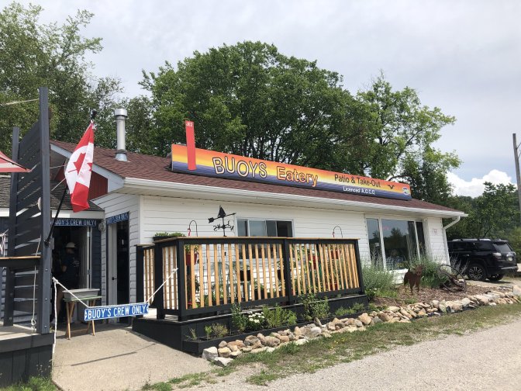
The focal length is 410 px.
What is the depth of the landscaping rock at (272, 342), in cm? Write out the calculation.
Endpoints: (262, 340), (280, 342)
Real size ≈ 26.5 cm
Size in pixels = √((280 - 262)² + (342 - 340)²) = 18 px
Distance from the camera = focal length · real size / size in pixels = 410 · 26.5 / 18 = 603.6 cm
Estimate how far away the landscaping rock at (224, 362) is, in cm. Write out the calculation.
Endpoints: (213, 361), (231, 362)
Real size ≈ 24.6 cm
Size in pixels = √((231 - 213)² + (362 - 361)²) = 18 px
Distance from the camera = focal length · real size / size in pixels = 410 · 24.6 / 18 = 560.3 cm
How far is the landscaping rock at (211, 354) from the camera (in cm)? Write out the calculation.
Endpoints: (201, 355), (218, 355)
Real size ≈ 22.6 cm
Size in pixels = 218 - 201 = 17 px
Distance from the camera = focal length · real size / size in pixels = 410 · 22.6 / 17 = 545.1 cm
